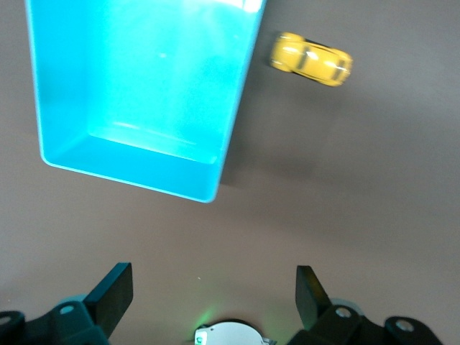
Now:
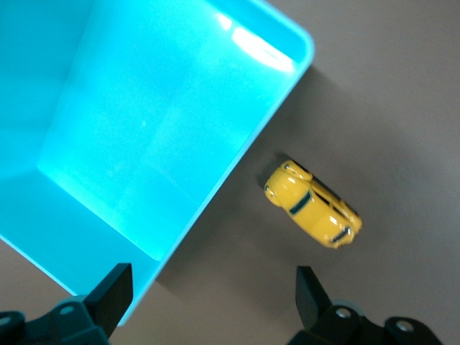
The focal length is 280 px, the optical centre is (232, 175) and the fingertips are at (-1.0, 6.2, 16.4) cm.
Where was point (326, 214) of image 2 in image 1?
[322, 61]
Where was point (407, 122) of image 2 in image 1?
out of view
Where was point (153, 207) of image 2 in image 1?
[194, 121]
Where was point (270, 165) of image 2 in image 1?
[270, 44]
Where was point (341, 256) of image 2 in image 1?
[344, 92]
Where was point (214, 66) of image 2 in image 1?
out of view
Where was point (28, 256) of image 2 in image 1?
[123, 181]
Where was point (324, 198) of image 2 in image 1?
[318, 46]
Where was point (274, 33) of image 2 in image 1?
out of view
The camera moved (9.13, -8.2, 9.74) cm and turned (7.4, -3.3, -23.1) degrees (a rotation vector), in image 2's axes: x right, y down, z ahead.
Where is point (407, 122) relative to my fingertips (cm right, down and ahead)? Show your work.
Match in image 1: out of view, so can't triangulate
Estimated depth ≈ 25.7 cm
Right of the camera ≈ 16.3 cm
Down from the camera ≈ -4.9 cm
Offset = (right, down, depth) − fingertips = (16.3, -4.9, 25.7) − (-1.0, 6.2, 16.4) = (17.3, -11.1, 9.3) cm
Is that point where the fingertips would close? no
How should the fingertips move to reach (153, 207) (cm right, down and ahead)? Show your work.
Match in image 1: (194, 121)
Lens distortion: small
Without the rotation = (194, 121) rotated by (-7.4, 3.3, 23.1) degrees = (227, 150)
Parallax in x = 227 − 153 = 74 px
Pixels from centre = 227 − 232 = -5 px
Depth = (focal length × move right − pixels from centre × move ahead) ÷ parallax = (280 × 9.13 − (-5) × 9.74) ÷ 74 = (2556.4 − (-48.7)) ÷ 74 = 2605.1 ÷ 74 = 35.2 cm
Right of the camera = (x − centre x) × depth ÷ focal length = (153 − 232) × 35.2 ÷ 280 = -9.9 cm
Down from the camera = (y − centre y) × depth ÷ focal length = (207 − 175) × 35.2 ÷ 280 = 4.0 cm
Offset = (right, down, depth) − fingertips = (-9.9, 4.0, 35.2) − (-1.0, 6.2, 16.4) = (-8.9, -2.2, 18.8) cm
Is that point where the fingertips would close? no
